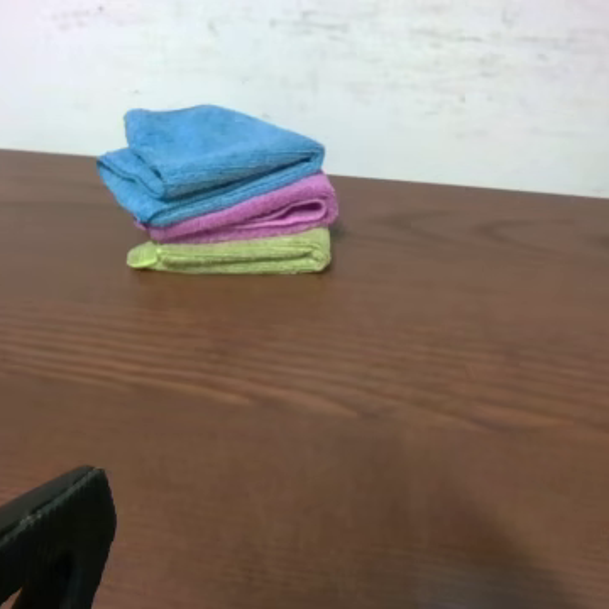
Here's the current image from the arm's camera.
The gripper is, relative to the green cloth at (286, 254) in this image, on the right.
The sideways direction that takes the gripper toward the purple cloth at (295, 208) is left.
